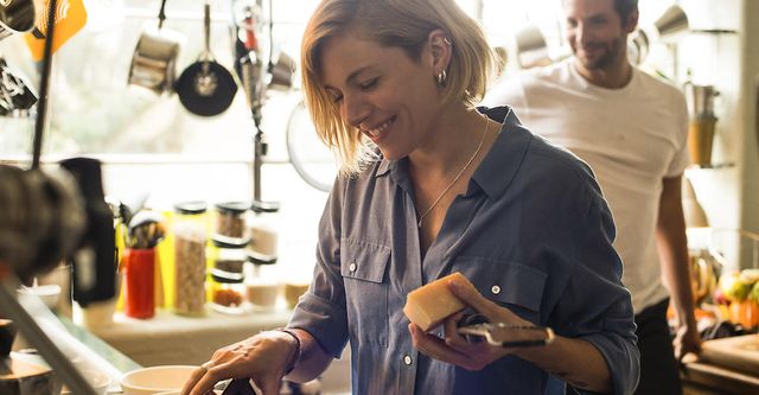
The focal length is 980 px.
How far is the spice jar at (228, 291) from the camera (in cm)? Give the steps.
Opposite edges: (229, 271), (229, 314)
Actual size ~ 14.3 cm
Size in pixels = 314 - 271 = 43 px
Depth = focal length * actual size / size in pixels = 980 * 14.3 / 43 = 325.9 cm
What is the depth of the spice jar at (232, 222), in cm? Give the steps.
Opposite edges: (232, 201), (232, 238)
Actual size ~ 12.3 cm
Size in pixels = 238 - 201 = 37 px
Depth = focal length * actual size / size in pixels = 980 * 12.3 / 37 = 325.8 cm
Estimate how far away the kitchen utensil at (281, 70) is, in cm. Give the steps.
Opposite edges: (282, 51), (282, 88)
Actual size ~ 12.4 cm
Size in pixels = 88 - 51 = 37 px
Depth = focal length * actual size / size in pixels = 980 * 12.4 / 37 = 328.4 cm
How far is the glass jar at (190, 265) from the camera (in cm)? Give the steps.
Opposite edges: (190, 201), (192, 316)
Actual size ~ 37.7 cm
Size in pixels = sqrt((192 - 190)**2 + (316 - 201)**2) = 115 px
Depth = focal length * actual size / size in pixels = 980 * 37.7 / 115 = 321.3 cm
